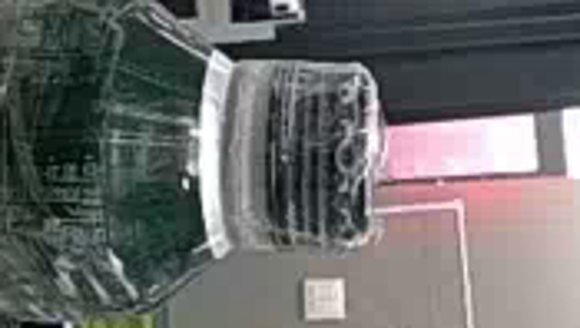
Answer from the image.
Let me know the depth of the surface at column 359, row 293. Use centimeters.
Depth: 226.6 cm.
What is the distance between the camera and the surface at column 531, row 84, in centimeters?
The camera is 163.8 cm from the surface at column 531, row 84.
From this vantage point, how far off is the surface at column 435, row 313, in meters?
I'd estimate 2.249 m.
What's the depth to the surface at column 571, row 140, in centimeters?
The depth is 393.6 cm.
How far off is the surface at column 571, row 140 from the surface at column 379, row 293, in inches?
Best guess: 84.9 in.
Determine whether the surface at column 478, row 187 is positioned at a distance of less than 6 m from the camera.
Yes
